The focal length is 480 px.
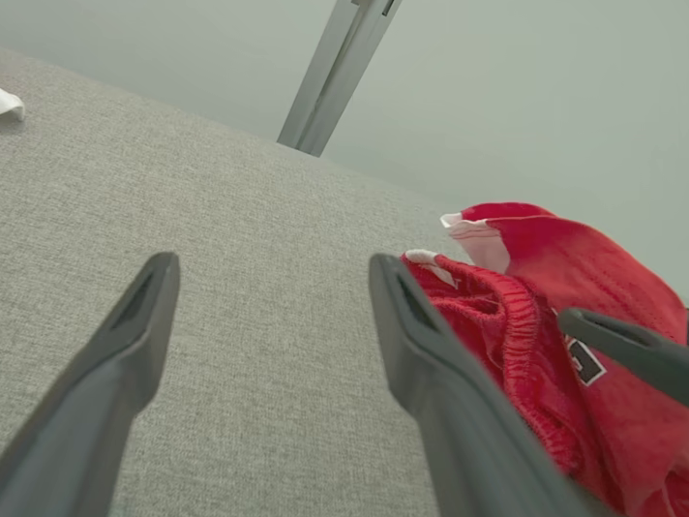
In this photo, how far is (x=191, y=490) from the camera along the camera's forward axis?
0.16m

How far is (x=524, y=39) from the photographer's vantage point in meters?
0.70

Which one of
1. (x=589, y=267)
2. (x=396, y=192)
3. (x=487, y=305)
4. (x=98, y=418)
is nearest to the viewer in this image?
(x=98, y=418)

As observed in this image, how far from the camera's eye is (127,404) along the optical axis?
7.3 centimetres

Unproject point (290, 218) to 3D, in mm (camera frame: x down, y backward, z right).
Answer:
(-27, -314, -36)

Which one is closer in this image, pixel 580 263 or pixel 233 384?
pixel 233 384

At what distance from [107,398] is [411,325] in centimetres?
5.3

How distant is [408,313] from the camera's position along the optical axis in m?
0.09

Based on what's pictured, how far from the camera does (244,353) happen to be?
0.698 feet

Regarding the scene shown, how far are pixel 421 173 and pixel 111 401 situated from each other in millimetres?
779

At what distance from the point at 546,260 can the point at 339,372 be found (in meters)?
0.11

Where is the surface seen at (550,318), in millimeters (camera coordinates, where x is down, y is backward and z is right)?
(27, -236, 93)

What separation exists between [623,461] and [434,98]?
24.14 inches

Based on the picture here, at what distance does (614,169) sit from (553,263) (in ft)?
2.44

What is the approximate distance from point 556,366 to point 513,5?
59.5 cm

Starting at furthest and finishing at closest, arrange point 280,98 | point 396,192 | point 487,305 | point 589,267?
point 280,98 → point 396,192 → point 487,305 → point 589,267

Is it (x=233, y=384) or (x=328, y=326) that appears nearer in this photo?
(x=233, y=384)

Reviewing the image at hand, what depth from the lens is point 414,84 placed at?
2.331 ft

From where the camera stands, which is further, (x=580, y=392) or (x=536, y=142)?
(x=536, y=142)

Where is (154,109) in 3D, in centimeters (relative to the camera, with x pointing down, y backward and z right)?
(-12.2, -36.2, -15.4)

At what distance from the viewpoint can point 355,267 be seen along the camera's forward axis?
30.5 centimetres

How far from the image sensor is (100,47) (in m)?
0.58

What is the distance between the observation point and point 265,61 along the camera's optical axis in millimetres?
643
